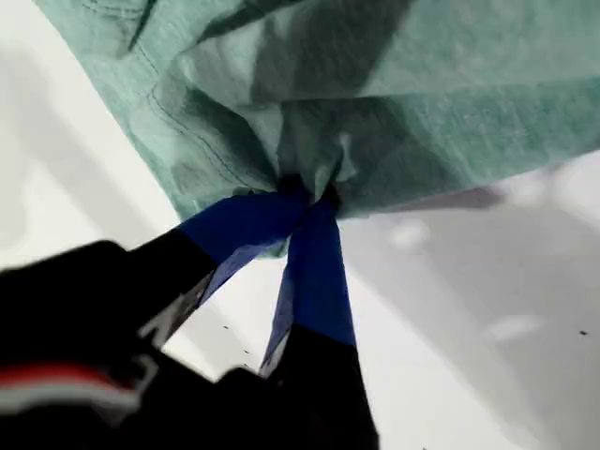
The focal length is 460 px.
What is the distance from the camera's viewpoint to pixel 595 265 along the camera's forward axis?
0.130 metres
